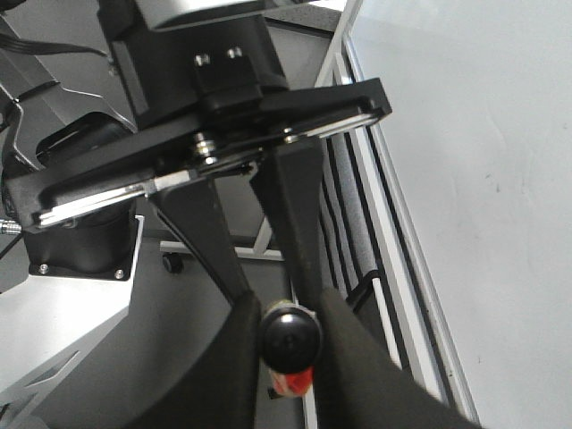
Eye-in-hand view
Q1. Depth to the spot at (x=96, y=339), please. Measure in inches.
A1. about 17.3 inches

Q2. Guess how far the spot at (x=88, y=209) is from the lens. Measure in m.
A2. about 0.154 meters

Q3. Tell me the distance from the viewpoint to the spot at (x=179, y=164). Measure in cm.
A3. about 15.2 centimeters

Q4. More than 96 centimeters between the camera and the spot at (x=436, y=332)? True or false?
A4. false

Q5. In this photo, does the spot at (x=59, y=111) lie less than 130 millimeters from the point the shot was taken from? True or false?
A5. false

